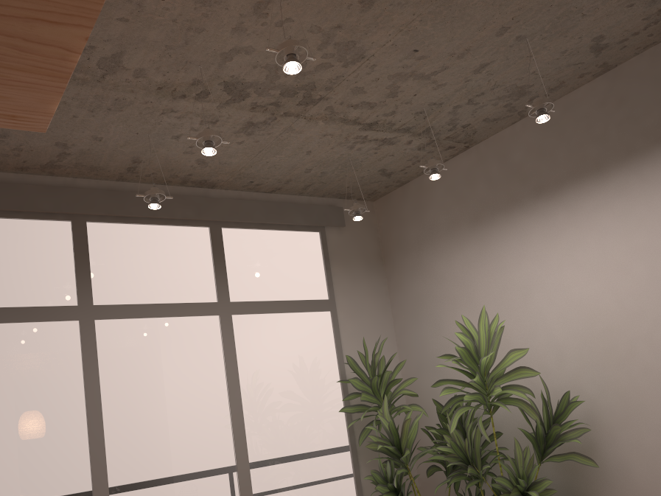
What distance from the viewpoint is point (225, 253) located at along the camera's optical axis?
5.01 meters

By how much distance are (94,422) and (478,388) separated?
2.49 meters

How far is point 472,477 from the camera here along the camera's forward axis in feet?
14.2

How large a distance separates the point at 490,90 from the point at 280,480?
3.08m

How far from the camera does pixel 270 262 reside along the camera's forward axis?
521 cm

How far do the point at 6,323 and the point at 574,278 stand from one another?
3.65 metres

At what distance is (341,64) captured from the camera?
3.60 metres

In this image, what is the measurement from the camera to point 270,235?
5285 millimetres

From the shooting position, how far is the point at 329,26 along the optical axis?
3.24 meters

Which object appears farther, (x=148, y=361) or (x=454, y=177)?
(x=454, y=177)

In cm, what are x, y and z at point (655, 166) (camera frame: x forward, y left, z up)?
(390, -188, 46)

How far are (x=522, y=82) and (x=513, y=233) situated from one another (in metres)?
1.08

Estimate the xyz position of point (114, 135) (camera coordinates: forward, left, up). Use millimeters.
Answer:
(4007, 1318, 680)

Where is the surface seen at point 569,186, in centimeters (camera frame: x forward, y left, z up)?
(436, -156, 39)

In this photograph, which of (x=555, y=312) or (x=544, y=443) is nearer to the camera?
(x=544, y=443)

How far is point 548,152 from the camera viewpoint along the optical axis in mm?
4502

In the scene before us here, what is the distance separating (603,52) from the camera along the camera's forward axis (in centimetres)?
393

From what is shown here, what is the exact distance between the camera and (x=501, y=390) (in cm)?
367

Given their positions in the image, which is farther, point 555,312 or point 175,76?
point 555,312

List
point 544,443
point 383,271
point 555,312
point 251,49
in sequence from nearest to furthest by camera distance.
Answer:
1. point 251,49
2. point 544,443
3. point 555,312
4. point 383,271

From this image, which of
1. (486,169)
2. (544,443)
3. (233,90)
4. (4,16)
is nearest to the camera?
(4,16)

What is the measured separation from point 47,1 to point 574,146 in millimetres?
3569

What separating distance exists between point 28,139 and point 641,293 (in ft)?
12.3
